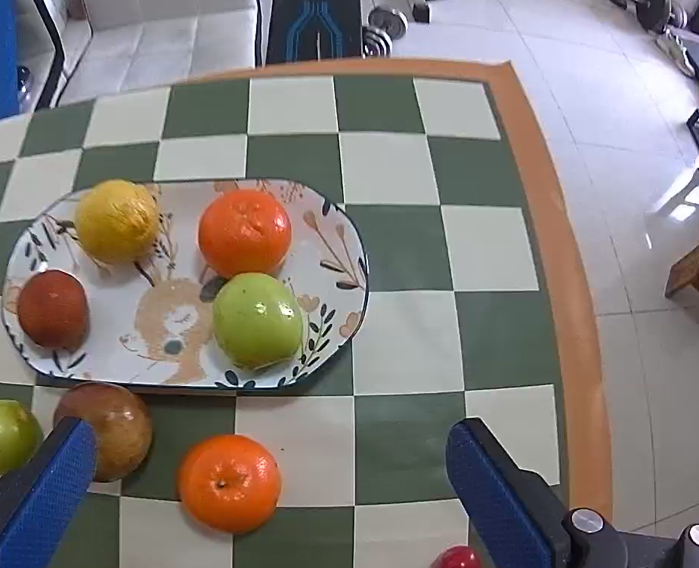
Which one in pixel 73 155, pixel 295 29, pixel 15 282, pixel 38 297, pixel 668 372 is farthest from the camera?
pixel 295 29

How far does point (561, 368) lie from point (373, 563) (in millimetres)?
198

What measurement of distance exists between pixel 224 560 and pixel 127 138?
0.366m

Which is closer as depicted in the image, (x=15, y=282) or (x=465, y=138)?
(x=15, y=282)

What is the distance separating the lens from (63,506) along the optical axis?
0.079m

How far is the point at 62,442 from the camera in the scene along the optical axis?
86mm

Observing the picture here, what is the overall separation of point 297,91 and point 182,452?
0.333m

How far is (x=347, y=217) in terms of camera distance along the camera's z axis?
0.332m

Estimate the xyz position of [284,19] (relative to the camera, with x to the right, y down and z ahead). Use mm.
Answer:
(-175, -841, 1302)

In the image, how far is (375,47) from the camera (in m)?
1.366

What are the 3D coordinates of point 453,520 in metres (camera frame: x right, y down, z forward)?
(0.076, 0.159, 0.286)

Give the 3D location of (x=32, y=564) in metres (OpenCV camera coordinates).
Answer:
(-0.057, 0.054, 0.061)

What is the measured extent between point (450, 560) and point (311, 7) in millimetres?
1512

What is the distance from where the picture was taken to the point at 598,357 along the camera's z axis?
13.27 inches

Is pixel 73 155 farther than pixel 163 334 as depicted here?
Yes

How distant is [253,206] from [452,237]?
161mm

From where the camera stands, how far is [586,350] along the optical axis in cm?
34.0

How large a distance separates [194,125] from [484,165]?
266 mm

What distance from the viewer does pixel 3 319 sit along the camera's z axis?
10.95 inches

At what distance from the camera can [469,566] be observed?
0.840 ft

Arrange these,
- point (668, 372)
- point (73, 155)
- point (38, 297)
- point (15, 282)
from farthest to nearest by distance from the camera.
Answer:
point (668, 372) → point (73, 155) → point (15, 282) → point (38, 297)

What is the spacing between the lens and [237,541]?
268 millimetres

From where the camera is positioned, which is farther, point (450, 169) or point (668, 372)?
point (668, 372)
